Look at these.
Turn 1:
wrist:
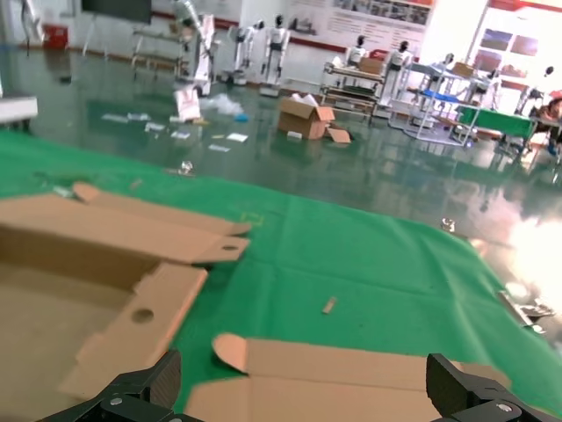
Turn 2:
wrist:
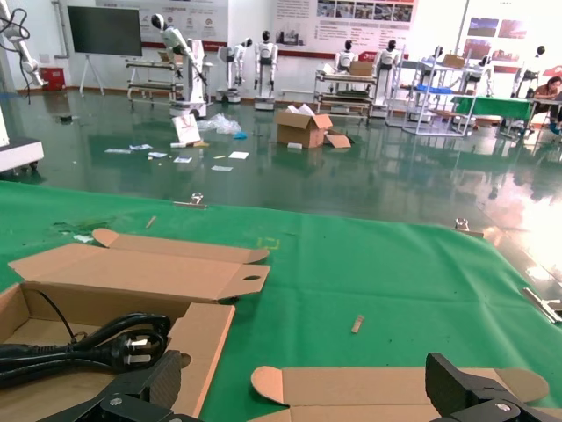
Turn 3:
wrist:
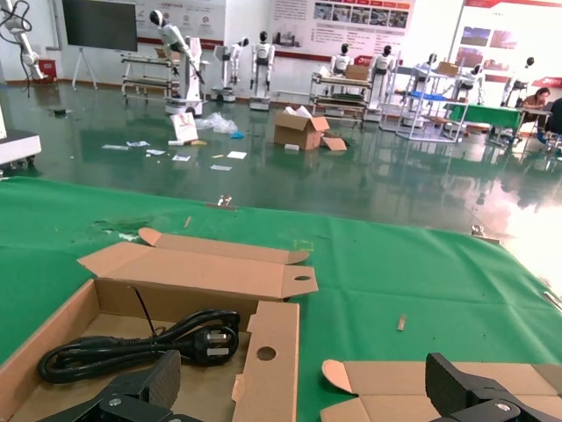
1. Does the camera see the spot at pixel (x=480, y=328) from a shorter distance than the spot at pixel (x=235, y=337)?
No
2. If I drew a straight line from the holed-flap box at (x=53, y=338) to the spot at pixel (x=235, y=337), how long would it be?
0.19 m
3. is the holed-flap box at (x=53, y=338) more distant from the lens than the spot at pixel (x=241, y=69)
No
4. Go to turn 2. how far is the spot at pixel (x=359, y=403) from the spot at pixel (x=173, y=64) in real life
5.43 m
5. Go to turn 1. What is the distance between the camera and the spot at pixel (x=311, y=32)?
5.45 m
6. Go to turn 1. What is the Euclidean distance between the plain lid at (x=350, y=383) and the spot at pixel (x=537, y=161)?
6.39 m
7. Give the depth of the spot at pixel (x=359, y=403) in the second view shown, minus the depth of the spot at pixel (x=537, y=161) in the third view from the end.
-4.97 m
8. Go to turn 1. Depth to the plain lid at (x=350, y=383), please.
0.34 m
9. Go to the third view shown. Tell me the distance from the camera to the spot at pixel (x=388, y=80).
5.56 m
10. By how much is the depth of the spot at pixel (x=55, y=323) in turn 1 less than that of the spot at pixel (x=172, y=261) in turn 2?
0.19 m
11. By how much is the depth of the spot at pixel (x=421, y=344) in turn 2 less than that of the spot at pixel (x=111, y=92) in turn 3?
5.38 m
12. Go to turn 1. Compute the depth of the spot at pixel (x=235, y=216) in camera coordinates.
0.62 m
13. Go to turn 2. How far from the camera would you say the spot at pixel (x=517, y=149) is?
4.80 m
